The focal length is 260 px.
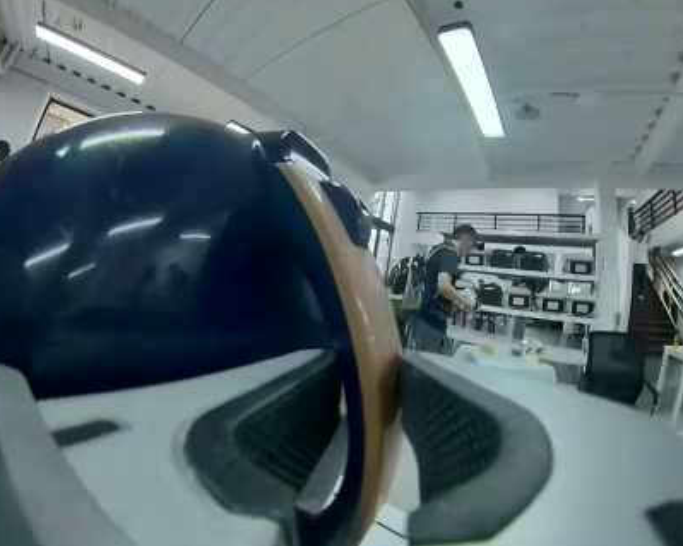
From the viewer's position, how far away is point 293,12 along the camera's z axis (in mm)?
1278

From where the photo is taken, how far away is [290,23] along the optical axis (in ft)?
4.529

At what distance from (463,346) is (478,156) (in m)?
2.311

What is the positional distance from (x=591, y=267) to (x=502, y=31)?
7.901 feet

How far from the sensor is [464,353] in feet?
6.904

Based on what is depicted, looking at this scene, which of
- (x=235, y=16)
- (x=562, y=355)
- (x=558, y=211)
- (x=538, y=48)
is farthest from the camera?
(x=558, y=211)

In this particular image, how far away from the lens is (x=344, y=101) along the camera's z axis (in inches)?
89.95

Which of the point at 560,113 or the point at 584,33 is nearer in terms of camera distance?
the point at 584,33

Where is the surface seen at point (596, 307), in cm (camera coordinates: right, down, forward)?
(249.8, 45.2, 188.9)

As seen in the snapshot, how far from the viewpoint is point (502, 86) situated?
153.7cm

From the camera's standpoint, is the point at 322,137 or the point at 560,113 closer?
the point at 560,113

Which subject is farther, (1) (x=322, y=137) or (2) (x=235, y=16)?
(1) (x=322, y=137)

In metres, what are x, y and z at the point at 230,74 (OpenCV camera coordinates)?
(-1.197, -1.950, 2.079)

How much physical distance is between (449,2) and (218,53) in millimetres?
2031

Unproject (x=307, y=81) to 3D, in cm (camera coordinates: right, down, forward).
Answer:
(-37.4, -180.3, 205.7)

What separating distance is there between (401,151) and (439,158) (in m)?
0.525

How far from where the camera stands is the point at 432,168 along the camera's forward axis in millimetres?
3405

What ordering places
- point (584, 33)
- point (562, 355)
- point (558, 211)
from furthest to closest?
point (558, 211), point (562, 355), point (584, 33)

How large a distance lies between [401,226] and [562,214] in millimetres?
5401

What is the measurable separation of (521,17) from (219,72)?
8.703ft

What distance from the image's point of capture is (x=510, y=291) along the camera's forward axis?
2.519m

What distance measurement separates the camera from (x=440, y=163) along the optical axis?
3193 millimetres

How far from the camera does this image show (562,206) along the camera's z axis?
6.474 m
